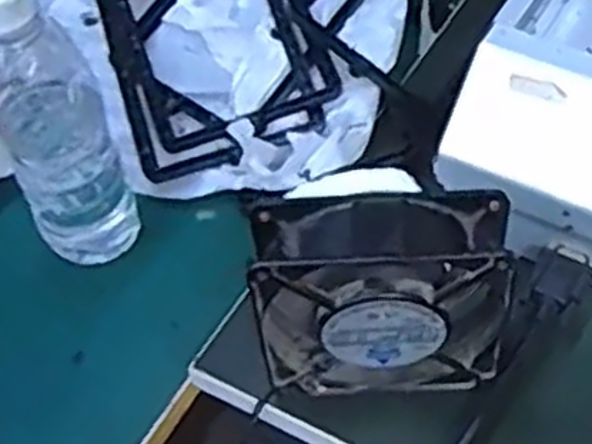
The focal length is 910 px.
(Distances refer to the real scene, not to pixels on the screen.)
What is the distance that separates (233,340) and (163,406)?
0.053 meters

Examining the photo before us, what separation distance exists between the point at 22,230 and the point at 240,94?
16.1cm

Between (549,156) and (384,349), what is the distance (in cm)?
12.9

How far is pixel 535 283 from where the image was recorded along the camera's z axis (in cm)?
49.1

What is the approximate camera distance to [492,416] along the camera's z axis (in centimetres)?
47.1

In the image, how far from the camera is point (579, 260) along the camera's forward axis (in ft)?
1.634

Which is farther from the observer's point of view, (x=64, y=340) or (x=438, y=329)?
(x=64, y=340)

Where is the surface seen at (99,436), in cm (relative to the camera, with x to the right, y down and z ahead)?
(-10.5, 11.6, 50.0)

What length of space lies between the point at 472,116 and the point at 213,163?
0.185 metres

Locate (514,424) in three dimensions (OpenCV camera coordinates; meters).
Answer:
(0.116, 0.107, 0.470)

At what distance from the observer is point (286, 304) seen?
19.12 inches

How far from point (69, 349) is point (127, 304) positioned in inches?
1.63

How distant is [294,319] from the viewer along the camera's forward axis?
0.485 metres

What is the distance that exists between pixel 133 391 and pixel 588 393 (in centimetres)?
25.0

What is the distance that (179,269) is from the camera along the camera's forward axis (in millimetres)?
557

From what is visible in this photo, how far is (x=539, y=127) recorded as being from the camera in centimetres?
46.0

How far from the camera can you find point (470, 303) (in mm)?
484

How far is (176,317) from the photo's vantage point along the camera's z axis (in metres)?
0.535

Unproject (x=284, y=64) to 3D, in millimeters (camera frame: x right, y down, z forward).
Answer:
(-6, -103, 620)
